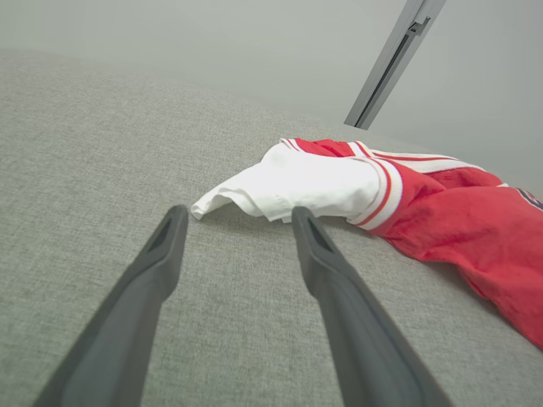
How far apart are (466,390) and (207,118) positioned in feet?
0.935

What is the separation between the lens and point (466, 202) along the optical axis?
201mm

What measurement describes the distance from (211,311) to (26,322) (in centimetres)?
8.1

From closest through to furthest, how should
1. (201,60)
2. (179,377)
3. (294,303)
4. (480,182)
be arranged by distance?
(179,377), (294,303), (480,182), (201,60)

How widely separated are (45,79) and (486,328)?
430 mm

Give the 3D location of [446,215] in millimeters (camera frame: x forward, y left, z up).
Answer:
(198, -120, -8)

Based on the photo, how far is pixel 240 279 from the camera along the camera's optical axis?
0.156 meters

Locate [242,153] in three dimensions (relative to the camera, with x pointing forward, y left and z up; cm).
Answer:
(24.7, 2.5, 4.6)

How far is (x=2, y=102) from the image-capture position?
8.36 inches

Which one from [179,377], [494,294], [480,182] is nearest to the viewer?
[179,377]

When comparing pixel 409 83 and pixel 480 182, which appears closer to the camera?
pixel 480 182

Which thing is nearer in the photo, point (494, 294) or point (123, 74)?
point (494, 294)

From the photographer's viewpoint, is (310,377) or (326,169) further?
(326,169)

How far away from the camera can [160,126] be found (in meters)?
0.244

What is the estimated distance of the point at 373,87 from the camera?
2.123 feet

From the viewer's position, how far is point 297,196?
0.576 feet

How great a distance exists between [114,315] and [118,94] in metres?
0.279

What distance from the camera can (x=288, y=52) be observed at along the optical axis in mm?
599

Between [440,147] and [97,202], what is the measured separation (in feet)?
2.619

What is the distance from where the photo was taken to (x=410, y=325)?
0.556ft

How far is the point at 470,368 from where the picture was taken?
0.533ft

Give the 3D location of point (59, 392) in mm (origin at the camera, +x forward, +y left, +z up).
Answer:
(47, 39, -35)

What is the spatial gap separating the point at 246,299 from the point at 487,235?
16.8cm
